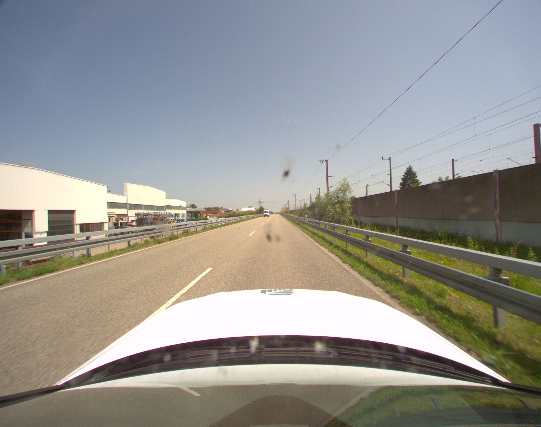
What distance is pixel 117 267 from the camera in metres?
5.72

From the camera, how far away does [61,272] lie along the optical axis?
5.21 metres

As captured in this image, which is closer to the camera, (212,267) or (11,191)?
(212,267)

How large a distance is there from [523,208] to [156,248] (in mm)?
15020

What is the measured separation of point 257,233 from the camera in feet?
47.9

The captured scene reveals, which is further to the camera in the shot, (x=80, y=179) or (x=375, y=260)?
(x=80, y=179)

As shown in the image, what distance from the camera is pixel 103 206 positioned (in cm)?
3208

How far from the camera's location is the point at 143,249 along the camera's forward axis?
845 cm

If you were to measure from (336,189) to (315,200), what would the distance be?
28.4 ft

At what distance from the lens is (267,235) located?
1331 cm

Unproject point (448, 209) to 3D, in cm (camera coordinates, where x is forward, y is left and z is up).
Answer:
(1164, -1001, 19)

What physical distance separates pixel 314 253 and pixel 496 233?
28.7 ft

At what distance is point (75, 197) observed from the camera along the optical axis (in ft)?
89.5

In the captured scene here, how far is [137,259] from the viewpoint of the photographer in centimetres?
667

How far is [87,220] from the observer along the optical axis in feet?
95.9

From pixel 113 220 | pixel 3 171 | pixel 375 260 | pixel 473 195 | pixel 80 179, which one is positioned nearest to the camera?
pixel 375 260

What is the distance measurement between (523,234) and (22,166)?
1550 inches

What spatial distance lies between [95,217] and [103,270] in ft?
111

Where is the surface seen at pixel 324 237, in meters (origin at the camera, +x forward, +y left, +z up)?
(11.60, -2.88, -1.41)

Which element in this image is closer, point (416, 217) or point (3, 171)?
point (416, 217)

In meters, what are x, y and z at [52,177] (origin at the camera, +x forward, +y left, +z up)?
(24.43, 26.82, 4.12)

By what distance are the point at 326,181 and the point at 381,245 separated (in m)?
35.4

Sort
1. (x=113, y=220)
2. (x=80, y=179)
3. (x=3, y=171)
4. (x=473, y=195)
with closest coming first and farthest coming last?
(x=473, y=195)
(x=3, y=171)
(x=80, y=179)
(x=113, y=220)
